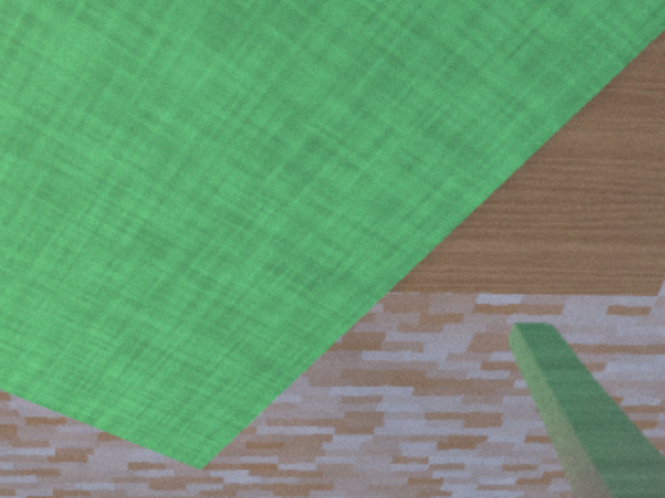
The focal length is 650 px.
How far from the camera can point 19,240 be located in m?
0.23

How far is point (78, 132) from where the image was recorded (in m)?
0.20

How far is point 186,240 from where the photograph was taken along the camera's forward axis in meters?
0.23

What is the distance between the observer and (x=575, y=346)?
149.9 centimetres

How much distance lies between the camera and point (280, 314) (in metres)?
0.26

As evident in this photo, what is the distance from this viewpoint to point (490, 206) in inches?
9.59

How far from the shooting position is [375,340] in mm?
1424

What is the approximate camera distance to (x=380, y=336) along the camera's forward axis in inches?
55.88

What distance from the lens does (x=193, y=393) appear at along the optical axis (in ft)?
0.93
